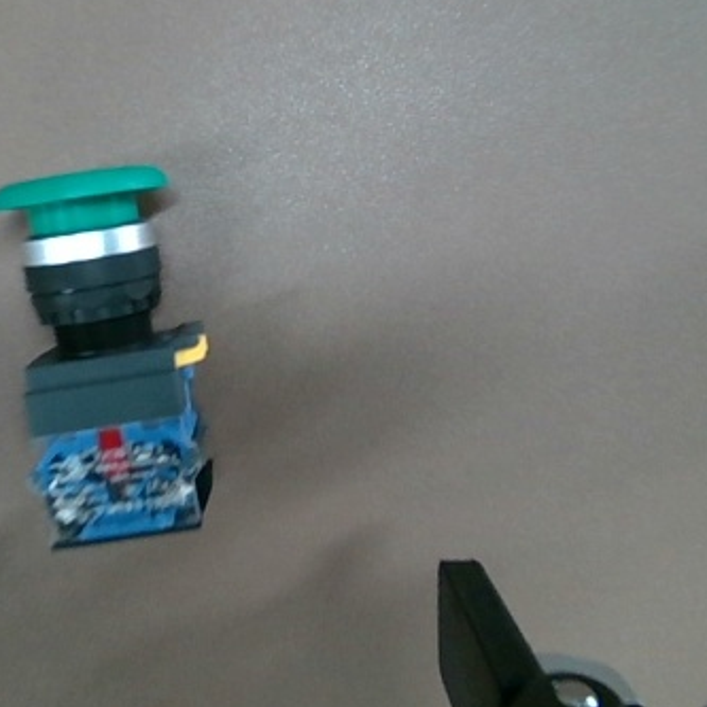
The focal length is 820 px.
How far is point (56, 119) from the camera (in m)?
0.198
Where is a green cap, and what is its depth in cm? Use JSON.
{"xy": [92, 200], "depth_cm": 17.9}
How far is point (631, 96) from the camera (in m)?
0.199
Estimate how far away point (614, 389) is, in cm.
20.1
